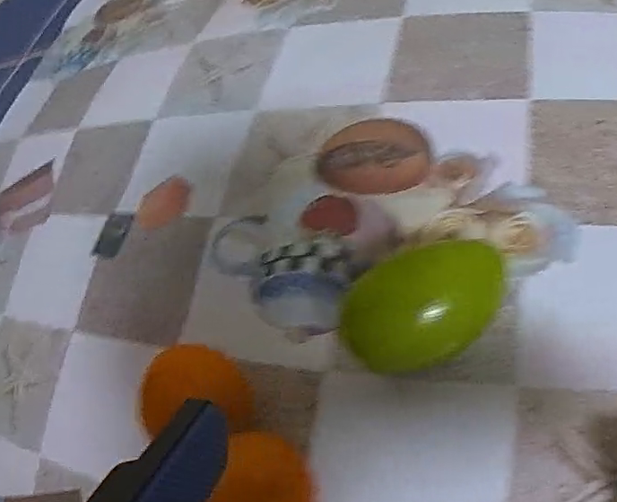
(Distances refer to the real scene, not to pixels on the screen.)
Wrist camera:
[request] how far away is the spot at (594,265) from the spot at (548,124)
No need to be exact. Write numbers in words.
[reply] seven centimetres
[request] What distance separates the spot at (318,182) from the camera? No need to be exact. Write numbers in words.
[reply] twenty-three centimetres
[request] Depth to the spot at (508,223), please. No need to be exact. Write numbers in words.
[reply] nineteen centimetres
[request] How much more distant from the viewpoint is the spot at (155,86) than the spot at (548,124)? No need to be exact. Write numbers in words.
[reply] eleven centimetres
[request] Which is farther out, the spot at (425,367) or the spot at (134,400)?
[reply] the spot at (134,400)
